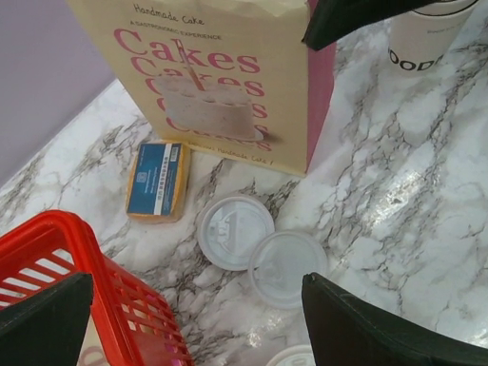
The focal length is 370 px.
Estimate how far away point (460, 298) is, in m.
0.400
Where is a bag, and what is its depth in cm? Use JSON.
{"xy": [223, 75], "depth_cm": 32.6}
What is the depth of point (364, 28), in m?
0.510
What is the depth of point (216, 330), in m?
0.454
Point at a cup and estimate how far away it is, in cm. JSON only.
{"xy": [423, 32], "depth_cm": 39.8}
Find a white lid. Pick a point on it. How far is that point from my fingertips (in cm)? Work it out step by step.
Where the fingertips would meet: at (195, 279), depth ≈ 14.9 cm
White lid: at (286, 256), depth ≈ 43.0 cm
Forward = object depth − fingertip depth = 43.0 − 14.9 = 28.1 cm
Right of the fingertips ≈ 9.3 cm
Down from the fingertips ≈ 0.8 cm
Total distance = √(forward² + right² + down²) = √(28.1² + 9.3² + 0.8²) = 29.6 cm
